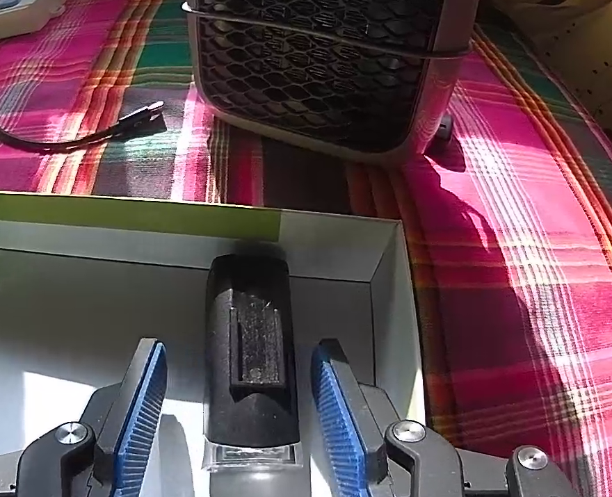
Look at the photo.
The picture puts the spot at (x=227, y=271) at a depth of 129 millimeters.
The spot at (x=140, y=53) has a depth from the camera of 241 millimeters.
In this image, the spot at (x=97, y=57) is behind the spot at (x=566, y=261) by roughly 58 millimeters.
